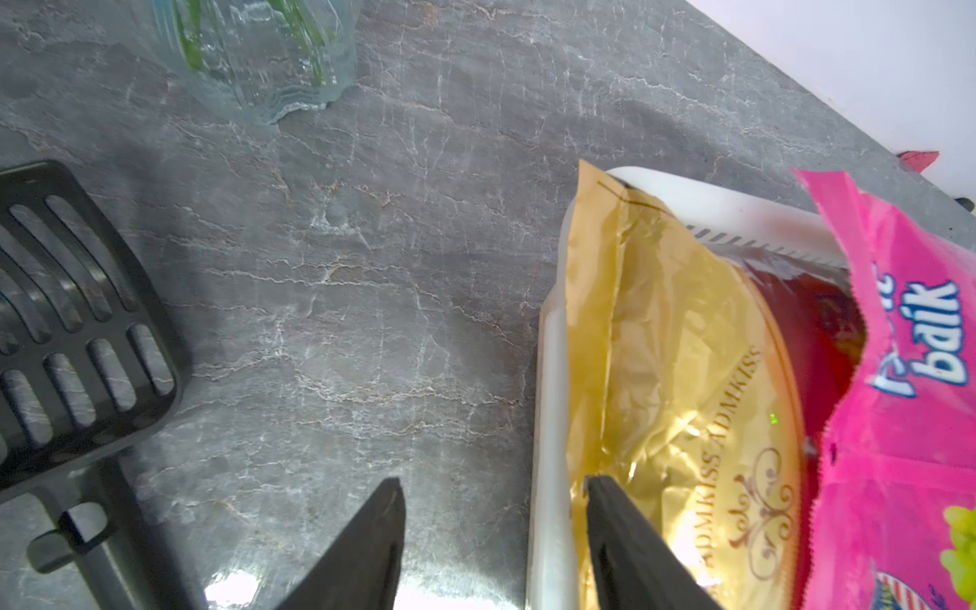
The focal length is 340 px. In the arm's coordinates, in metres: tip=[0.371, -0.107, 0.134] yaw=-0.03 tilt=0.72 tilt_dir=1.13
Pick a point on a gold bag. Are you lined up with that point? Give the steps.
Gold bag: at (686, 422)
Going straight down, the gripper lands at: (426, 427)
Error right in the image ≈ 0.072 m
Error up in the image ≈ 0.014 m
Image right, in the arm's axes = (cos(yaw), sin(yaw)) = (cos(-0.03), sin(-0.03)) = (1.000, -0.030)
Image up, in the arm's axes = (-sin(yaw), cos(yaw)) = (0.030, 1.000)
Move = error right * image right + error up * image up = 0.072 * (1.000, -0.030) + 0.014 * (0.030, 1.000) = (0.072, 0.012) m
New position = tip + move = (0.371, -0.107) + (0.072, 0.012) = (0.443, -0.095) m
Length of the move = sqrt(0.072^2 + 0.012^2) = 0.073 m
Lined up (within 0.02 m)? 0.073 >= 0.02, so no
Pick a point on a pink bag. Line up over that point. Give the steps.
Pink bag: at (892, 547)
Going straight down, the gripper lands at: (426, 427)
Error right in the image ≈ 0.159 m
Error up in the image ≈ -0.032 m
Image right, in the arm's axes = (cos(yaw), sin(yaw)) = (cos(-0.03), sin(-0.03)) = (1.000, -0.030)
Image up, in the arm's axes = (-sin(yaw), cos(yaw)) = (0.030, 1.000)
Move = error right * image right + error up * image up = 0.159 * (1.000, -0.030) + (-0.032) * (0.030, 1.000) = (0.158, -0.037) m
New position = tip + move = (0.371, -0.107) + (0.158, -0.037) = (0.529, -0.144) m
Length of the move = sqrt(0.158^2 + (-0.037)^2) = 0.162 m
Lined up already (within 0.02 m)? 0.162 >= 0.02, so no
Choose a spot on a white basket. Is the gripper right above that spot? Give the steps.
White basket: at (727, 217)
Going straight down, the gripper lands at: (426, 427)
Error right in the image ≈ 0.121 m
Error up in the image ≈ 0.098 m
Image right, in the arm's axes = (cos(yaw), sin(yaw)) = (cos(-0.03), sin(-0.03)) = (1.000, -0.030)
Image up, in the arm's axes = (-sin(yaw), cos(yaw)) = (0.030, 1.000)
Move = error right * image right + error up * image up = 0.121 * (1.000, -0.030) + 0.098 * (0.030, 1.000) = (0.124, 0.094) m
New position = tip + move = (0.371, -0.107) + (0.124, 0.094) = (0.495, -0.013) m
Length of the move = sqrt(0.124^2 + 0.094^2) = 0.156 m
Lined up (within 0.02 m)? 0.156 >= 0.02, so no
